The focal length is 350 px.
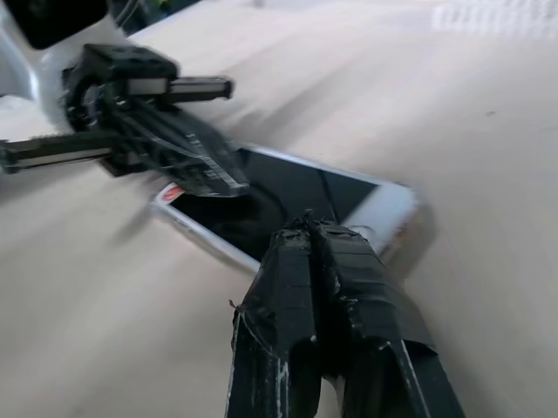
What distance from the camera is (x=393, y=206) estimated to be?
0.12 meters

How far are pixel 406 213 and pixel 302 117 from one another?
0.09m

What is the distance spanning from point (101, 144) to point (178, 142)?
4.6cm

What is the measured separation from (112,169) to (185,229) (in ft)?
0.19

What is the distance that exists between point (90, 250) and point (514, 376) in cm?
16.4

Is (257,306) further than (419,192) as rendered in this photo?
No

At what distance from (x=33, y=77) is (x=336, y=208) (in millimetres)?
148

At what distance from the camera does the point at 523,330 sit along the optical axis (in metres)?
0.08

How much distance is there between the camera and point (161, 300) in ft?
0.41

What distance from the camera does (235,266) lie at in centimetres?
12.3

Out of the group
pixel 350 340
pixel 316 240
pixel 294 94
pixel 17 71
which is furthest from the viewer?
pixel 294 94

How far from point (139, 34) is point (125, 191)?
18.29 inches

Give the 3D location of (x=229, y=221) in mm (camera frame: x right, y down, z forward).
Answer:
(-17, 5, 131)

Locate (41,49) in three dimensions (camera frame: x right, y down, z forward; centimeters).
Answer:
(-10.2, -7.0, 14.9)

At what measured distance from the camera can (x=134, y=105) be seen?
14.4cm

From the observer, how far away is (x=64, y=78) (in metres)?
0.15

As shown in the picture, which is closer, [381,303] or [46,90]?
[381,303]

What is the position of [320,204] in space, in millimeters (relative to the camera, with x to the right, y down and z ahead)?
(17, -2, 125)

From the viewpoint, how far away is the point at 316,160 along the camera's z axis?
0.479ft

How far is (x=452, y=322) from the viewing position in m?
0.09

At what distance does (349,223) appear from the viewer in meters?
0.12

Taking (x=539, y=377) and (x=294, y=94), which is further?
(x=294, y=94)

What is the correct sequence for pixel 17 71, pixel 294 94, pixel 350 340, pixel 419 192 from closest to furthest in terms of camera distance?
pixel 350 340 < pixel 419 192 < pixel 17 71 < pixel 294 94
